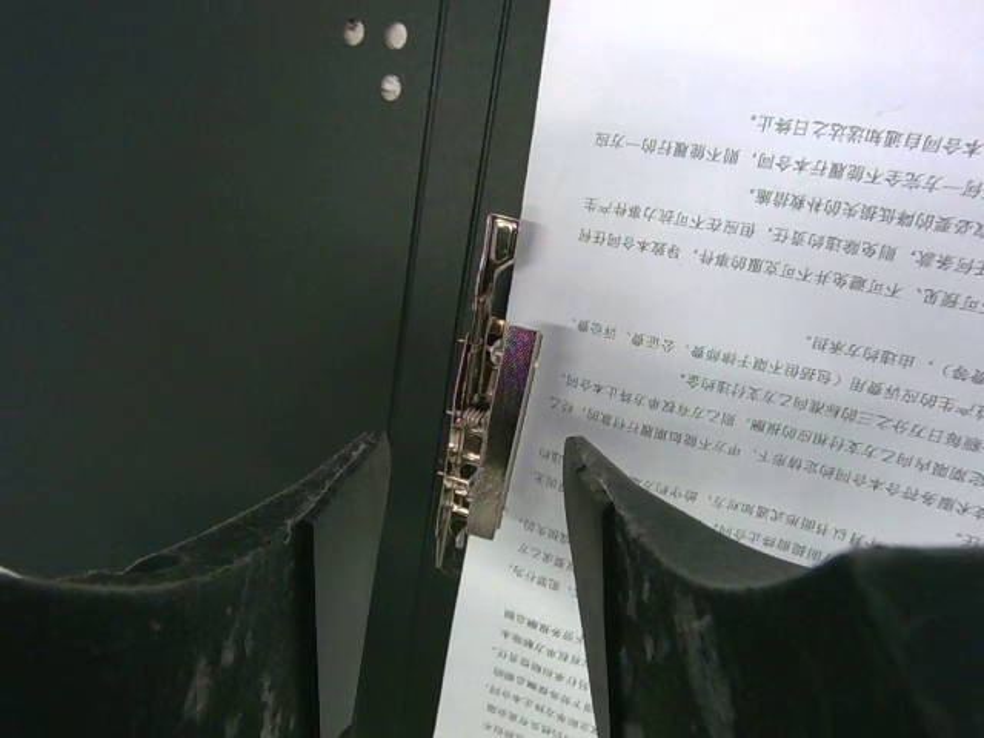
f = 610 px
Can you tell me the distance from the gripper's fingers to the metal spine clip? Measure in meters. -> Distance is 0.028 m.
